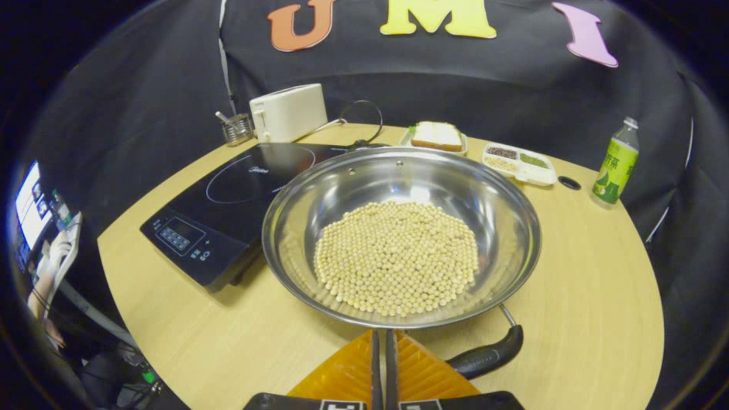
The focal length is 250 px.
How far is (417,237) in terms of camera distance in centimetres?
28.0

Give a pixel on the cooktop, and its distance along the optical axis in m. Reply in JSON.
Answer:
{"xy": [231, 200], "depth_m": 0.340}

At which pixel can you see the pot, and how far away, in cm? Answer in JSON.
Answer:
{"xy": [401, 235], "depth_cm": 28.5}

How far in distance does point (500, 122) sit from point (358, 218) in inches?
24.71

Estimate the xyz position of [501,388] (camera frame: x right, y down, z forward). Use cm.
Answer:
(11.5, 17.1, 13.0)

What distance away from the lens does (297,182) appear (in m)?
0.296

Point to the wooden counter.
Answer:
(593, 316)

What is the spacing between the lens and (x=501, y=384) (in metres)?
0.134

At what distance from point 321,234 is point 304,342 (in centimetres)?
14.1

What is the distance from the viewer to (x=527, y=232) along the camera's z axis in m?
0.205

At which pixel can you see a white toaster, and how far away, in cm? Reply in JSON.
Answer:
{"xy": [287, 111], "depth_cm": 58.1}

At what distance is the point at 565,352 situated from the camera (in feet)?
0.456

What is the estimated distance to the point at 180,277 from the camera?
0.278 m

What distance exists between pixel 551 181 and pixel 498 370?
15.83 inches

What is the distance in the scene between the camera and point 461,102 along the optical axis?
26.53 inches

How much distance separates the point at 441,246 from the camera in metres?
0.266

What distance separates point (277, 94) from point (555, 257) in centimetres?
69.6

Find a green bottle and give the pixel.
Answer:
[615, 161]

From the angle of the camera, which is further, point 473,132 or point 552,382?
point 473,132

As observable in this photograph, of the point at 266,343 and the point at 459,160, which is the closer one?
the point at 266,343

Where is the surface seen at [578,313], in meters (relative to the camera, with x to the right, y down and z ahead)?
(0.233, 0.124, 0.170)

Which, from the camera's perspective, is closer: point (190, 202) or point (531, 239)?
point (531, 239)
